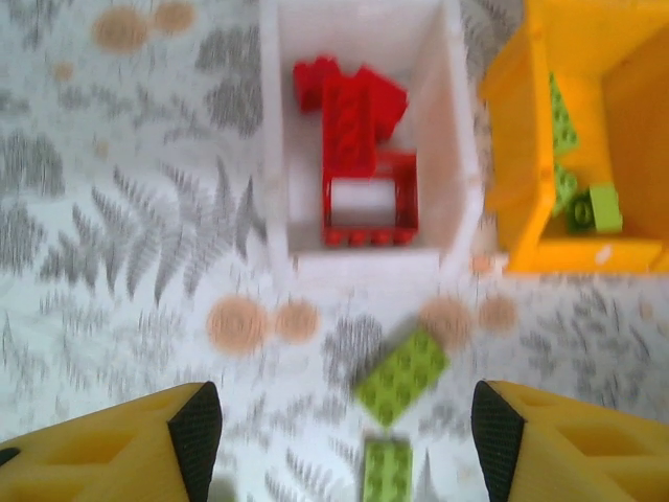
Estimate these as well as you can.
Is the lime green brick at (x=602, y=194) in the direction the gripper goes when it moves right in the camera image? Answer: yes
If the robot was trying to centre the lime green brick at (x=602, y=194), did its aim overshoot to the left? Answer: yes
